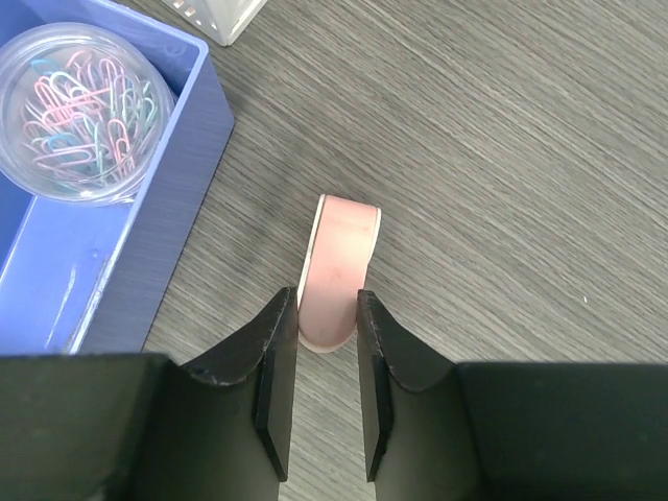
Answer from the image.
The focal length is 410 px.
Quick one: fingertip distance to the blue bin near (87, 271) (m)? Digits only.
0.119
